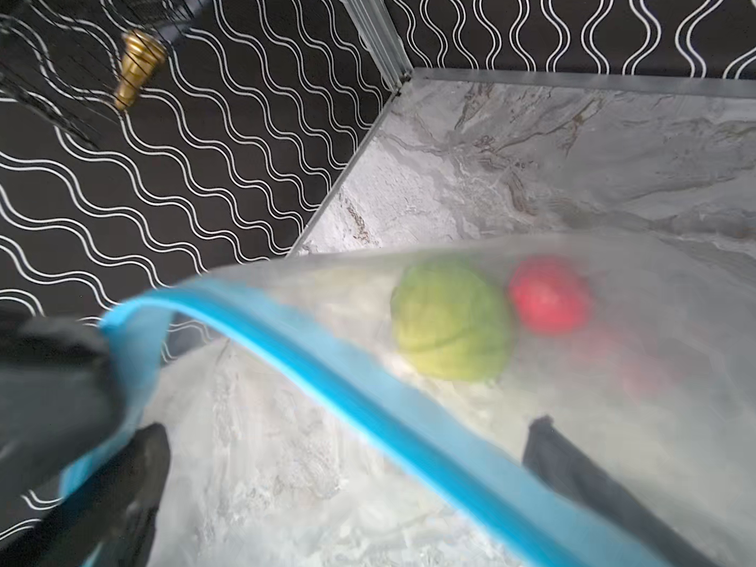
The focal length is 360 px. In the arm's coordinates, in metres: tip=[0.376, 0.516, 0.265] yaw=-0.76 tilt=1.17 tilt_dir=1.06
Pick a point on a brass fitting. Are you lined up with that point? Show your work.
Brass fitting: at (139, 66)
Where the gripper would land if lowered vertically: (513, 490)
Gap right in the picture ≈ -0.141 m
Gap up in the picture ≈ 0.230 m
Picture right, in the arm's axes = (cos(yaw), sin(yaw)) = (cos(-0.76), sin(-0.76)) = (0.725, -0.689)
Picture up, in the arm's axes = (-sin(yaw), cos(yaw)) = (0.689, 0.725)
Move = gap right × picture right + gap up × picture up = -0.141 × (0.725, -0.689) + 0.230 × (0.689, 0.725) = (0.056, 0.264) m
Goal = tip + move = (0.376, 0.516) + (0.056, 0.264) = (0.432, 0.780) m
Distance to move = √(0.056² + 0.264²) = 0.270 m
Lined up (within 0.02 m)? 0.270 ≥ 0.02, so no
